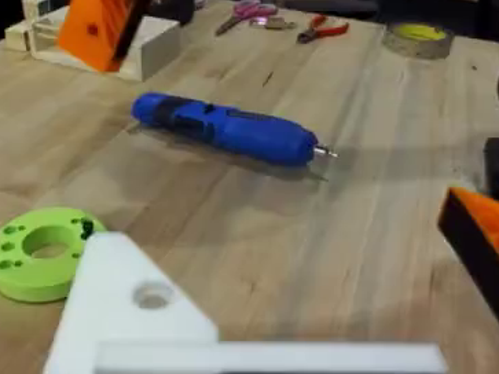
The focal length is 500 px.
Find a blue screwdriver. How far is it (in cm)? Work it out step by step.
Pixel: (265, 138)
Edge pixels: (134, 105), (335, 155)
Span in the image = √((335 - 134)² + (155 - 105)²) = 207 px
Actual span ≈ 22.4 cm
Depth = focal length · actual span / span in the image = 500 · 22.4 / 207 = 54.1 cm
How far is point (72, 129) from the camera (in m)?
0.56
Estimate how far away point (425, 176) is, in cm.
51.0
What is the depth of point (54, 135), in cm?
54.7
